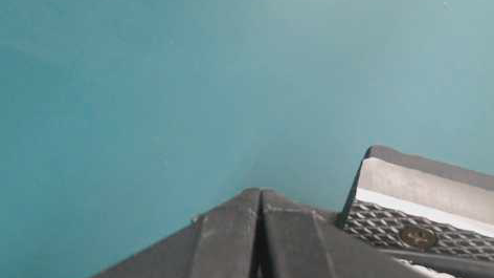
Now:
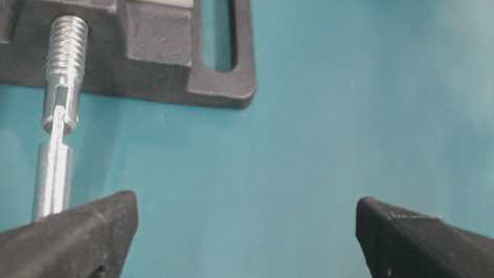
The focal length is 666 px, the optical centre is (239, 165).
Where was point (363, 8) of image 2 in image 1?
out of view
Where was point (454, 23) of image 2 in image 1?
out of view
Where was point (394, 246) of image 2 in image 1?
on the gripper
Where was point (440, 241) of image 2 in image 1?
on the gripper
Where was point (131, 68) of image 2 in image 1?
out of view
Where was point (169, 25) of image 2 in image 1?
out of view
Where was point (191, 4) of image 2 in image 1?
out of view
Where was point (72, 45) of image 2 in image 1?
out of view
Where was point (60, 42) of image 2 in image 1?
out of view
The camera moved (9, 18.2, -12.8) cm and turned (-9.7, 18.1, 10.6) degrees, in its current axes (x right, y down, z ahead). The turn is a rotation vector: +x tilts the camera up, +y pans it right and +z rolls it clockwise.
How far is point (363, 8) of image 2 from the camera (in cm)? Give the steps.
In image 1: out of view, so can't triangulate
Depth ≈ 36.2 cm
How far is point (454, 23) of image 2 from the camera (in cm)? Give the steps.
In image 1: out of view, so can't triangulate
Depth ≈ 37.7 cm
